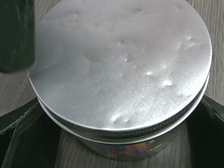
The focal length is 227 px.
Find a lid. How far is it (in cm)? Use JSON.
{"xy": [122, 65], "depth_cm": 9.2}
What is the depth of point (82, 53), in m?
0.096
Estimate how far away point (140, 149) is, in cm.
10.8
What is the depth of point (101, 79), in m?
0.089
